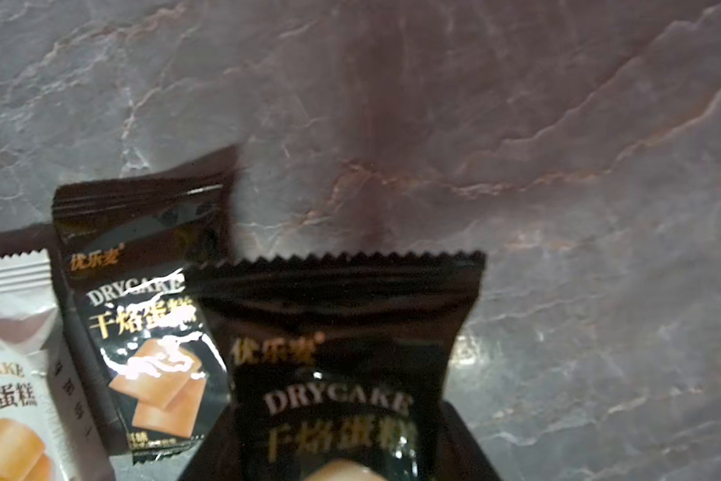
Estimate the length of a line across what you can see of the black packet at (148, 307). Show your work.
True size ≈ 8.4 cm
Endpoints: (141, 178), (157, 458)
Size in pixels = √((157 − 141)² + (458 − 178)²) = 280 px
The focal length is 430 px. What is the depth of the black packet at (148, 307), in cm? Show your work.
Distance from the camera = focal length × true size / size in pixels = 430 × 8.4 / 280 = 12.9 cm
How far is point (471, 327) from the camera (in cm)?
13.7
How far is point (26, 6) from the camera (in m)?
0.120
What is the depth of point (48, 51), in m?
0.122
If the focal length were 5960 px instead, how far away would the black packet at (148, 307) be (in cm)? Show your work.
Distance from the camera = focal length × true size / size in pixels = 5960 × 8.4 / 280 = 178.8 cm
